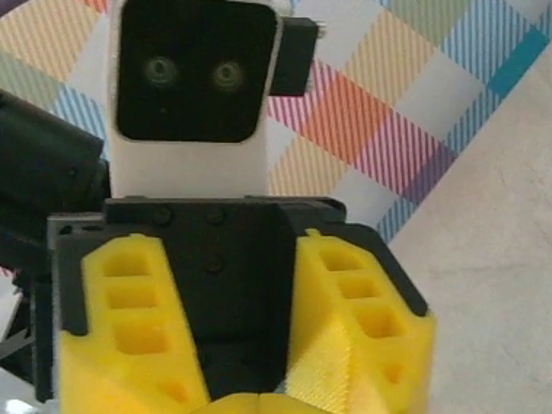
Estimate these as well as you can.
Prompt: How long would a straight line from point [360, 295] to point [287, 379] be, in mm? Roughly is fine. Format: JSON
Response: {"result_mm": 42}

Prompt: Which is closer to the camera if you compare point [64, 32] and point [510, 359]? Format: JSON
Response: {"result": "point [510, 359]"}

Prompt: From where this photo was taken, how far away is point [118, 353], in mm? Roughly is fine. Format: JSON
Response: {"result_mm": 108}

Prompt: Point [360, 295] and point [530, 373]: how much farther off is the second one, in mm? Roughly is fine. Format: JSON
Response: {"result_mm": 335}

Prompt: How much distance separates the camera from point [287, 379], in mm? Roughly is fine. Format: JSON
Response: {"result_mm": 170}

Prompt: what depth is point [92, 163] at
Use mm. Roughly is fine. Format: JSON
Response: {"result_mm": 234}

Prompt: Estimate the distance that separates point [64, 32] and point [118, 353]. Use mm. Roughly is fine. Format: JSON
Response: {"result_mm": 570}

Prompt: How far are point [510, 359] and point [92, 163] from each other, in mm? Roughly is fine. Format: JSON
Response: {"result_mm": 417}

